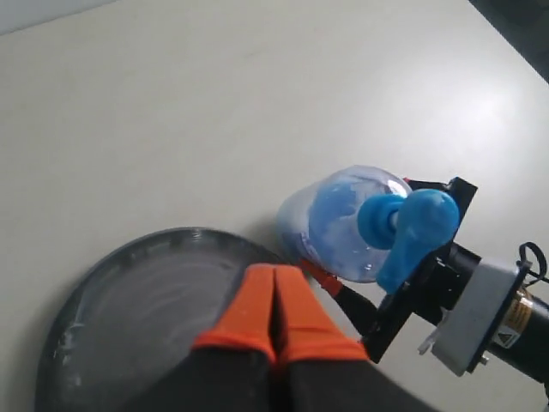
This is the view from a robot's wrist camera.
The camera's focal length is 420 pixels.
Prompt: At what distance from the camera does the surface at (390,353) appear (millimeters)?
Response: 451 millimeters.

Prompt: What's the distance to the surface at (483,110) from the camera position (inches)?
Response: 26 inches.

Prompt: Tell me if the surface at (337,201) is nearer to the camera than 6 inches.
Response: Nope.

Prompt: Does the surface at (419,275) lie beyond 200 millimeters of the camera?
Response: Yep.

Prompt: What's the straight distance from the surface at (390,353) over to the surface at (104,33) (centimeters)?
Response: 49 centimeters.

